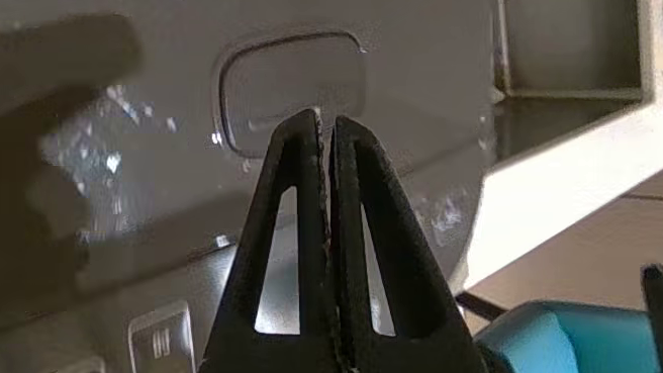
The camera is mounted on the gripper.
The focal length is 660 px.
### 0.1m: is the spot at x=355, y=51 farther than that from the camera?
Yes.

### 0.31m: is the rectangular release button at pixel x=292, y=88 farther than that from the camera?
No.

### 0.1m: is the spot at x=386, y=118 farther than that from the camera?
Yes.

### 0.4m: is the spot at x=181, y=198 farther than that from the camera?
No.

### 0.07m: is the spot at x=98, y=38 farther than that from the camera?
Yes.

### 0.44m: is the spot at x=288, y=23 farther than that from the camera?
No.

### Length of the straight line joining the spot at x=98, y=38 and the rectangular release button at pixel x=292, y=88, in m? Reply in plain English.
Estimated: 0.066m.

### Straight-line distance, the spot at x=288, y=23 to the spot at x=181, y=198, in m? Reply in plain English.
0.064m

